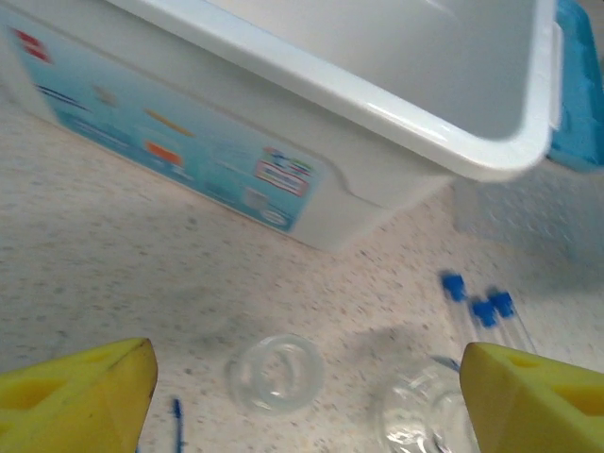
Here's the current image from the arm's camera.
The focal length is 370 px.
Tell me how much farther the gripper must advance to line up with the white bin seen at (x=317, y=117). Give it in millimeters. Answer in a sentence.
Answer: The approach-axis offset between the TCP and the white bin seen at (x=317, y=117) is 83 millimeters.
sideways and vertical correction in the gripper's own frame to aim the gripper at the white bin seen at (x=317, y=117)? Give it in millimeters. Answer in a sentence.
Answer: The alignment correction needed for the white bin seen at (x=317, y=117) in the gripper's own frame is 3 millimeters to the right and 45 millimeters up.
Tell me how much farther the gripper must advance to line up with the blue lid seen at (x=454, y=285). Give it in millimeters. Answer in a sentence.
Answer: The approach-axis offset between the TCP and the blue lid seen at (x=454, y=285) is 177 millimeters.
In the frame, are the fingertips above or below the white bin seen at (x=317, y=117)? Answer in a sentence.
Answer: The fingertips appear below the white bin seen at (x=317, y=117) in the frame.
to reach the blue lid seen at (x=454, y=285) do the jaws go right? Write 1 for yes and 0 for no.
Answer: 1
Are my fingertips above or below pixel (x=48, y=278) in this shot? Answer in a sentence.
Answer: In the shot, the fingertips are below pixel (x=48, y=278).
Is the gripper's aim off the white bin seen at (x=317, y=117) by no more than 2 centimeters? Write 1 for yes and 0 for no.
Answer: 0
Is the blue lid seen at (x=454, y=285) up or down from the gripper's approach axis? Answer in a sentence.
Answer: To aim directly at the blue lid seen at (x=454, y=285), the end effector must shift, in its own frame, down.
